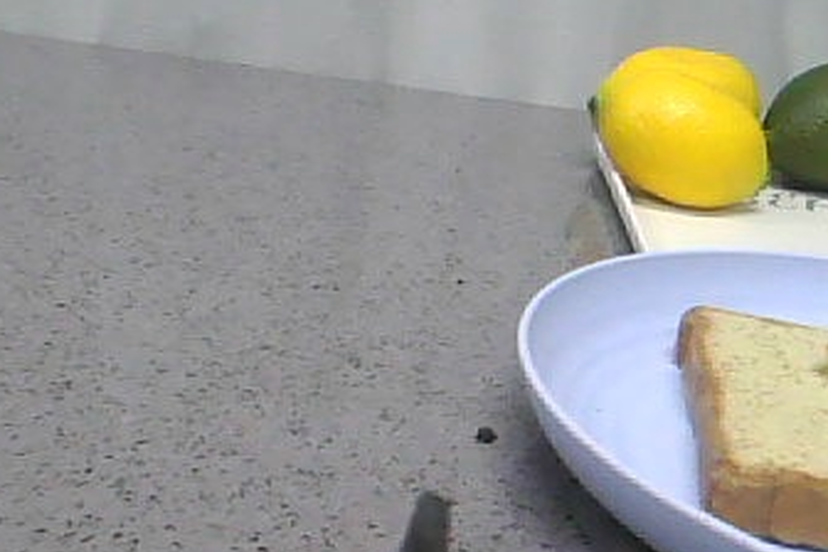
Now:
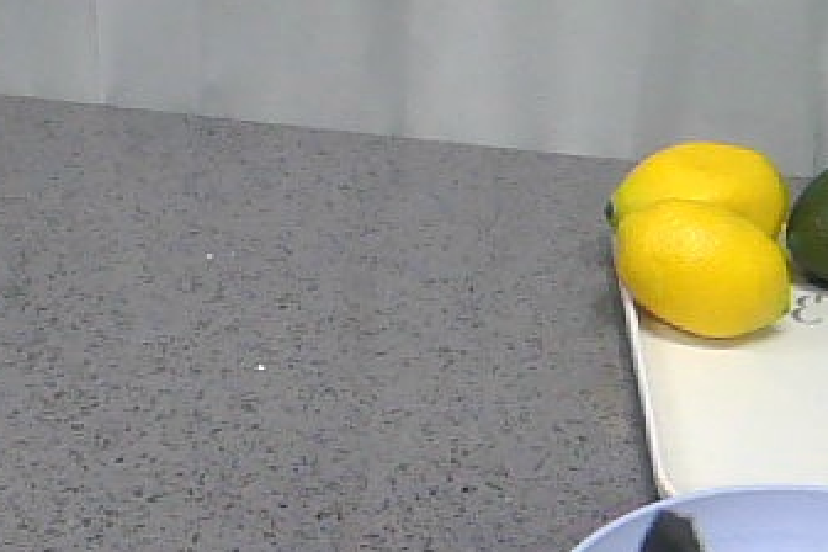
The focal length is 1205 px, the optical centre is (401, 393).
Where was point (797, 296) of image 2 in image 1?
[772, 190]
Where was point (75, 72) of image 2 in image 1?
[68, 10]
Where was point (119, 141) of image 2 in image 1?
[110, 68]
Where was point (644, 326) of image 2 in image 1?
[629, 193]
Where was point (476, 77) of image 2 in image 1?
[459, 26]
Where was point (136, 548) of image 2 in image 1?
[133, 294]
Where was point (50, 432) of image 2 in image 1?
[44, 223]
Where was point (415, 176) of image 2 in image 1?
[399, 106]
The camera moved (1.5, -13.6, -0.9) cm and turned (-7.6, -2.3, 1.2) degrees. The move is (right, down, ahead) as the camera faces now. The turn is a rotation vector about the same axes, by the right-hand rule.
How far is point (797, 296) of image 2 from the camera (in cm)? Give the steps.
Same point in image 1: (772, 190)
Lens distortion: small
Without the rotation = (772, 190) rotated by (7.6, 2.3, -1.2) degrees = (833, 8)
Parallax in y = 8 - 296 = -288 px
Pixels from centre = 8 - 393 = -385 px
Depth = (focal length × move down - pixels from centre × move ahead) / parallax = (1205 × (-13.6) - (-385) × (-0.9)) / (-288) = (-16388 - 346.5) / (-288) = -16734.5 / (-288) = 58.1 cm
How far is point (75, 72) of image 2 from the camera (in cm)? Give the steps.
Same point in image 1: (68, 10)
Lens distortion: small
Without the rotation = (68, 10) rotated by (7.6, 2.3, -1.2) degrees = (94, -163)
Parallax in y = -163 - 72 = -235 px
Pixels from centre = -163 - 393 = -556 px
Depth = (focal length × move down - pixels from centre × move ahead) / parallax = (1205 × (-13.6) - (-556) × (-0.9)) / (-235) = (-16388 - 500.4) / (-235) = -16888.4 / (-235) = 71.9 cm
